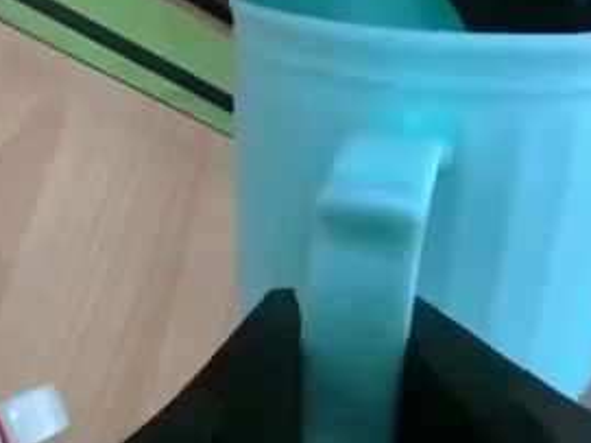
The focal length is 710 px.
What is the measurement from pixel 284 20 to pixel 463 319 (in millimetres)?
57

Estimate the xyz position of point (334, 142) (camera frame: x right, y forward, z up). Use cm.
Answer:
(0.6, 11.3, 1.3)

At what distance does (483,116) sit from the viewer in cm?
10.6

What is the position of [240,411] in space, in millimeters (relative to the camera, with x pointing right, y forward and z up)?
(-5, 68, -18)

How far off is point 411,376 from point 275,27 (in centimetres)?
6.0

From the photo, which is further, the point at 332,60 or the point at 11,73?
the point at 11,73

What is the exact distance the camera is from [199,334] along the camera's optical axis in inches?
14.83

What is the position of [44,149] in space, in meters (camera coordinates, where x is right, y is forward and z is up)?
(-0.129, 0.356, 0.037)

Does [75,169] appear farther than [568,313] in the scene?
Yes

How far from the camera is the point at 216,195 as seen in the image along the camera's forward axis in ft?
1.35

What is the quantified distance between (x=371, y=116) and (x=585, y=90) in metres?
0.03

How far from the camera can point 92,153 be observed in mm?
371

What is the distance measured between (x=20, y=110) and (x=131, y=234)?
85 millimetres

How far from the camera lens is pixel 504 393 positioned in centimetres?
7.1

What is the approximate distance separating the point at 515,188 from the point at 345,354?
1.65 inches

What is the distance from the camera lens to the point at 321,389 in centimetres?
9.2

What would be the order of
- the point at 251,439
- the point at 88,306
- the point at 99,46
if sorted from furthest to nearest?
the point at 99,46
the point at 88,306
the point at 251,439

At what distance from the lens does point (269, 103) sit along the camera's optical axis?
11.9 cm

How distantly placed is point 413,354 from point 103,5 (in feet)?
1.85

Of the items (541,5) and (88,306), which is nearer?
(541,5)

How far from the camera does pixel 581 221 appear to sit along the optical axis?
0.12 m

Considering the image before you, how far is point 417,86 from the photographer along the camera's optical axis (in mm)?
105

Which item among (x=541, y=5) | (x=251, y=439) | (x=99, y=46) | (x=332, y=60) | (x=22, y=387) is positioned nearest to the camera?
(x=251, y=439)
